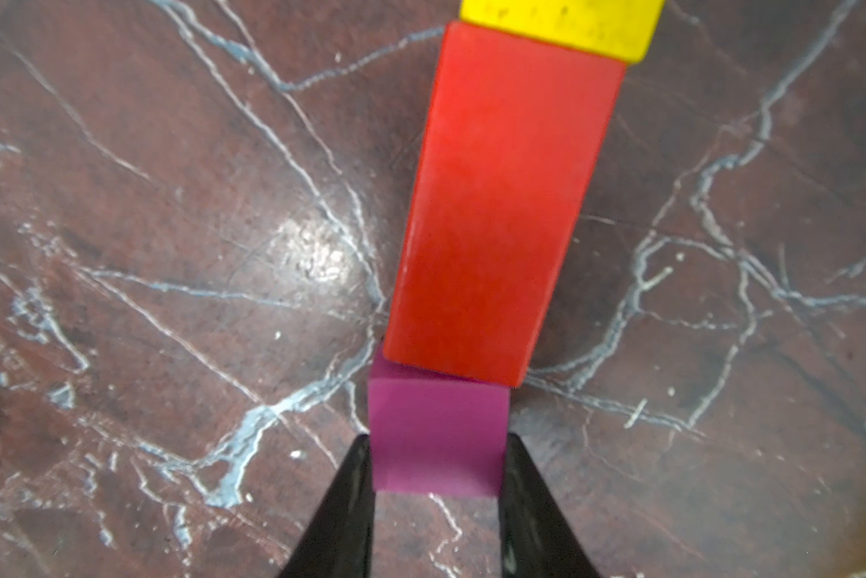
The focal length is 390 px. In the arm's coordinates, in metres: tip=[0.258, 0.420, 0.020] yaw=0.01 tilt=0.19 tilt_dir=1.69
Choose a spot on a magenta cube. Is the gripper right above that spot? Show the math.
Magenta cube: at (437, 418)
Where the gripper would land: (436, 452)
Error right in the image ~ 0.000 m
Error up in the image ~ 0.017 m
Image right, in the arm's axes = (cos(yaw), sin(yaw)) = (cos(0.01), sin(0.01)) = (1.000, 0.010)
Image up, in the arm's axes = (-sin(yaw), cos(yaw)) = (-0.010, 1.000)
Move = error right * image right + error up * image up = 0.000 * (1.000, 0.010) + 0.017 * (-0.010, 1.000) = (0.000, 0.017) m
Target = tip + move = (0.258, 0.420) + (0.000, 0.017) = (0.258, 0.437) m
Length of the move = sqrt(0.000**2 + 0.017**2) = 0.017 m
Lined up (within 0.02 m)? 0.017 < 0.02, so yes
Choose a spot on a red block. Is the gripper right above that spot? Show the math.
Red block: at (520, 109)
Where the gripper would land: (436, 452)
Error right in the image ~ 0.013 m
Error up in the image ~ 0.076 m
Image right, in the arm's axes = (cos(yaw), sin(yaw)) = (cos(0.01), sin(0.01)) = (1.000, 0.010)
Image up, in the arm's axes = (-sin(yaw), cos(yaw)) = (-0.010, 1.000)
Move = error right * image right + error up * image up = 0.013 * (1.000, 0.010) + 0.076 * (-0.010, 1.000) = (0.012, 0.076) m
Target = tip + move = (0.258, 0.420) + (0.012, 0.076) = (0.270, 0.496) m
Length of the move = sqrt(0.012**2 + 0.076**2) = 0.077 m
Lined up (within 0.02 m)? 0.077 >= 0.02, so no
